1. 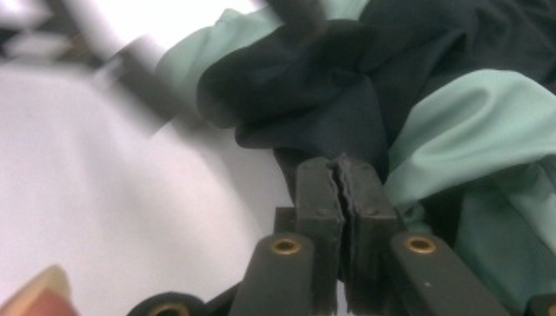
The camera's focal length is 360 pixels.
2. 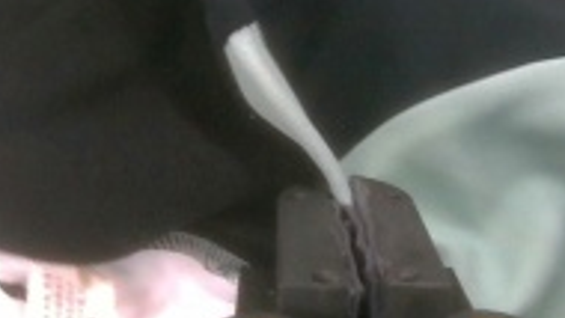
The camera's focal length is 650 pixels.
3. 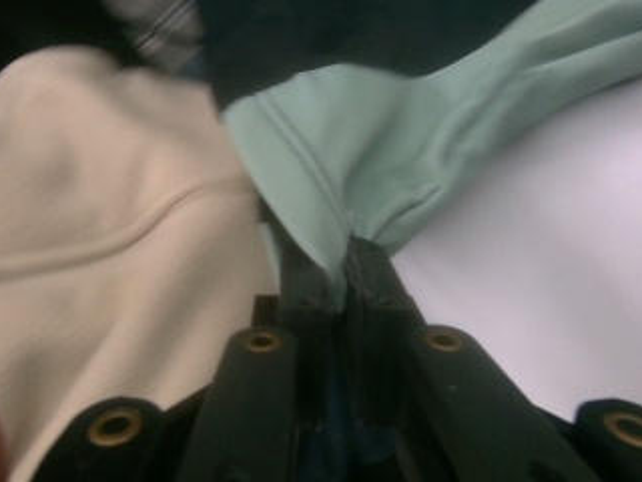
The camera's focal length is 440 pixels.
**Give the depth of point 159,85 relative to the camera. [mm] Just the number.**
293

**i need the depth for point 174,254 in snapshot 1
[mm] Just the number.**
203

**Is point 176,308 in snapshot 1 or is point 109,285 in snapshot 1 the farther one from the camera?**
point 109,285 in snapshot 1

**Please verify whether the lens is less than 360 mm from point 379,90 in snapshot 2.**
Yes.

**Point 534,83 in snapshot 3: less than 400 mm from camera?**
Yes.

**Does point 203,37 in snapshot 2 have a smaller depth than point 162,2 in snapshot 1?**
Yes.

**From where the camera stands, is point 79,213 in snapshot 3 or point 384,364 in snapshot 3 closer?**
point 384,364 in snapshot 3

